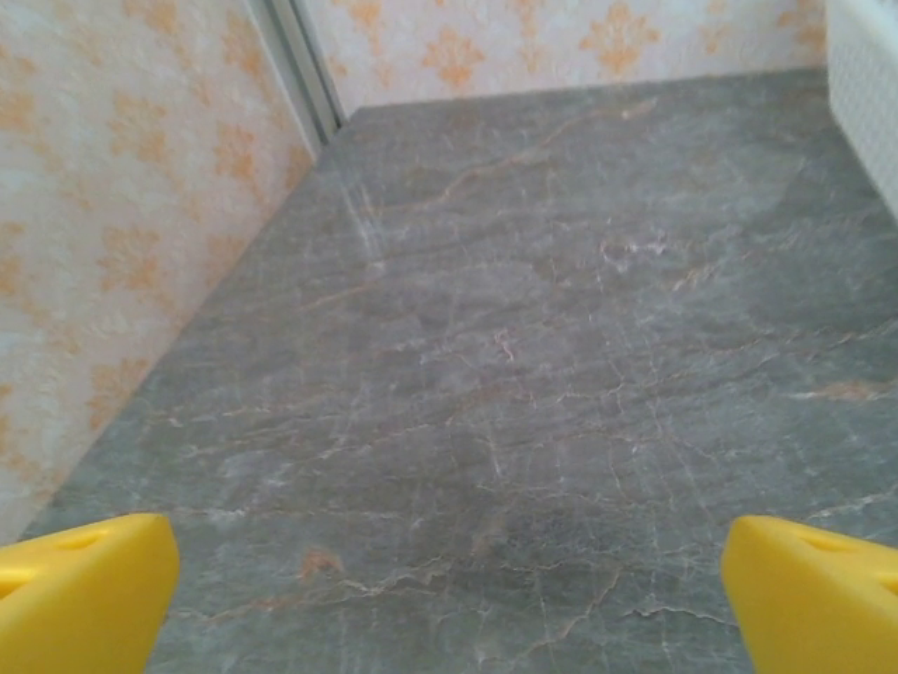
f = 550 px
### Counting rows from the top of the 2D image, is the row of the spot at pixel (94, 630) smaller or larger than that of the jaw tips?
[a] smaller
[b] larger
b

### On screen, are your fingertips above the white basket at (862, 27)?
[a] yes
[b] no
b

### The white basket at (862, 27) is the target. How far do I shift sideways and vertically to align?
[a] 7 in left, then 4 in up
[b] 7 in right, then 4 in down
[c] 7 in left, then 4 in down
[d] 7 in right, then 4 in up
d

